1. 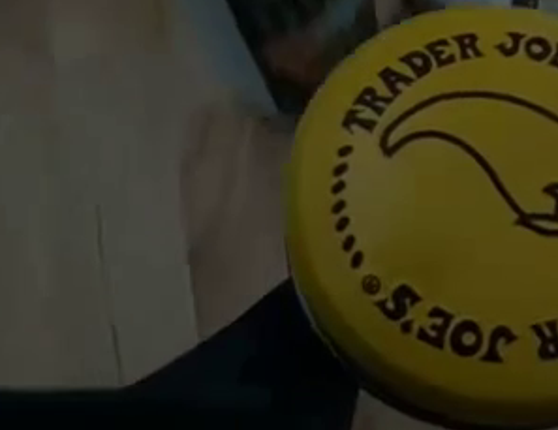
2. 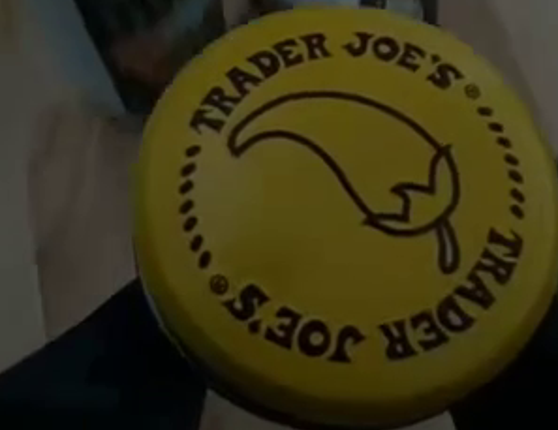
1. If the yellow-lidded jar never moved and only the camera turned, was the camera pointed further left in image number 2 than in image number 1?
no
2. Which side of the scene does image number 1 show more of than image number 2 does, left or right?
left
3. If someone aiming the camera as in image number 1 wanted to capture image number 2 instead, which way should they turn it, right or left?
right
